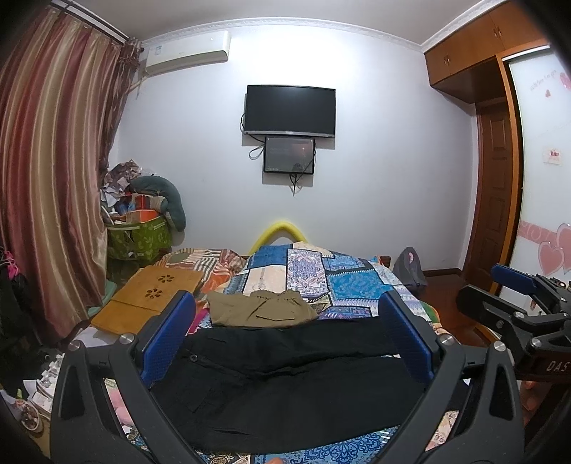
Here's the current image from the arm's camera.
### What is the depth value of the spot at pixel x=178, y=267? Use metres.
1.07 metres

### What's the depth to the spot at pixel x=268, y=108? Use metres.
1.57 metres

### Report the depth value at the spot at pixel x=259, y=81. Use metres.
1.56 metres

